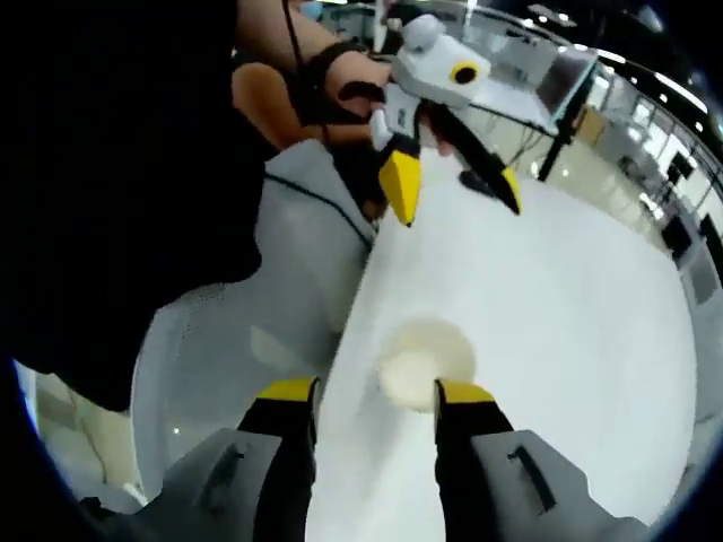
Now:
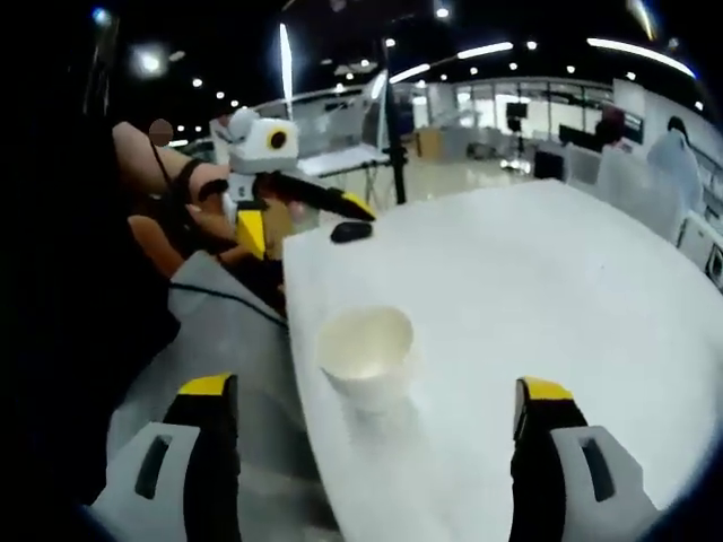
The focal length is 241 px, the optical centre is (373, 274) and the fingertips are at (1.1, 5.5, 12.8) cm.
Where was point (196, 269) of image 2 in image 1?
[300, 161]
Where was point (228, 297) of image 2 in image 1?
[325, 200]
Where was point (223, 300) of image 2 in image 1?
[318, 203]
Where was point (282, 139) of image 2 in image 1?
[469, 77]
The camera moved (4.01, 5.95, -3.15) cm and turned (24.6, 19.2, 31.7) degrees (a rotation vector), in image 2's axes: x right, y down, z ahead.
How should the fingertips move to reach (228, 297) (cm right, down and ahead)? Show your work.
Same point in image 1: (325, 200)
Lens distortion: too large to triangulate
Estimated depth ≈ 27.5 cm
Right of the camera ≈ -19.2 cm
Down from the camera ≈ 3.0 cm
From the fingertips = (right, down, depth) - fingertips = (-19.2, 3.0, 27.5) - (1.1, 5.5, 12.8) = (-20.3, -2.5, 14.7) cm
Would closing now pinch that exact spot? no
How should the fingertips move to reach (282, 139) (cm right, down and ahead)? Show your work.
Same point in image 1: (469, 77)
Lens distortion: too large to triangulate
Estimated depth ≈ 22.3 cm
Right of the camera ≈ -10.1 cm
Down from the camera ≈ -15.1 cm
From the fingertips = (right, down, depth) - fingertips = (-10.1, -15.1, 22.3) - (1.1, 5.5, 12.8) = (-11.2, -20.6, 9.5) cm
Would closing now pinch that exact spot? no
